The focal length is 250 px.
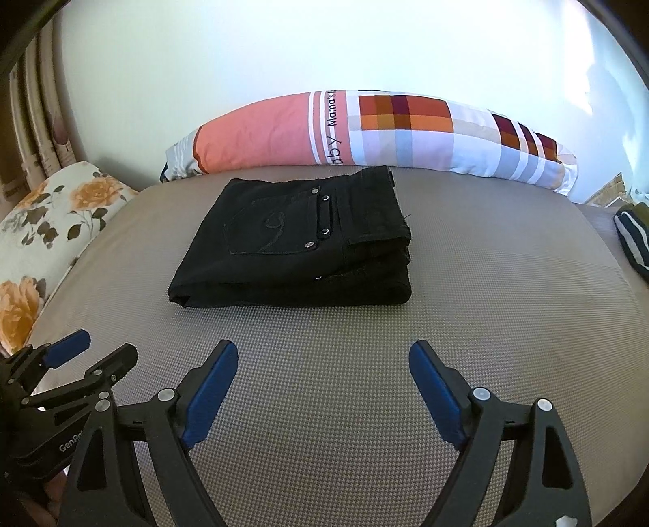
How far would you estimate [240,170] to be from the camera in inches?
19.82

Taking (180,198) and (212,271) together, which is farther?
(180,198)

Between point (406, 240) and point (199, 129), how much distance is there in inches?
22.50

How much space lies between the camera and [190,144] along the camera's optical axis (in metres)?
0.486

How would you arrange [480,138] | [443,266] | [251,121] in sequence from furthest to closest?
[251,121], [480,138], [443,266]

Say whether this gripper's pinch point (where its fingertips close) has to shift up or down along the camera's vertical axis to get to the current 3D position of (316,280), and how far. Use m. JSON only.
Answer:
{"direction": "up", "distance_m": 0.032}

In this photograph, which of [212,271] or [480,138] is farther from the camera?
[480,138]

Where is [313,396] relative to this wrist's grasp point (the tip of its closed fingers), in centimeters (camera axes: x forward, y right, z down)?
(4.9, -0.9, 5.7)

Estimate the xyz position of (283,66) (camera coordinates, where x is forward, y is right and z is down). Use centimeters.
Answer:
(38.6, -8.4, -44.1)

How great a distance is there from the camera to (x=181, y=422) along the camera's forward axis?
0.060 metres

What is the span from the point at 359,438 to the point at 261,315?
0.145 m

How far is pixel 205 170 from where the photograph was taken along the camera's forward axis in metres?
0.517

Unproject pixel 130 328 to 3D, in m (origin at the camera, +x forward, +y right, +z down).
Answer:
(0.236, -0.238, 0.065)

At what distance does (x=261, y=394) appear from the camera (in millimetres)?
182

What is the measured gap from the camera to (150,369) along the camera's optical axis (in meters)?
0.199

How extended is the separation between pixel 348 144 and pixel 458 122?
21.1 cm

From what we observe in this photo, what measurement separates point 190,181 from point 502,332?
2.147ft

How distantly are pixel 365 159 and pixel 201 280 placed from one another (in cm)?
36.0

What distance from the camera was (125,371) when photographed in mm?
122

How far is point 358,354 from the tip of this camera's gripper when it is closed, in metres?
0.082

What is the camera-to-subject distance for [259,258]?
0.247 meters

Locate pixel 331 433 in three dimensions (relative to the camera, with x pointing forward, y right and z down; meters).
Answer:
(0.156, 0.006, 0.115)

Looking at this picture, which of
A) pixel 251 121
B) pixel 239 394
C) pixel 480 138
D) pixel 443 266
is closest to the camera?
pixel 239 394

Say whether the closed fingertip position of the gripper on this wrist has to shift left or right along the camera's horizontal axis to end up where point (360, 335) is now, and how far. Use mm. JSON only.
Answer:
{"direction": "right", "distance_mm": 31}

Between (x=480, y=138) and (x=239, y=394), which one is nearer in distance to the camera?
(x=239, y=394)

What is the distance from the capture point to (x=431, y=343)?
198mm

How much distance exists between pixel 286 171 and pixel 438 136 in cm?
29.8
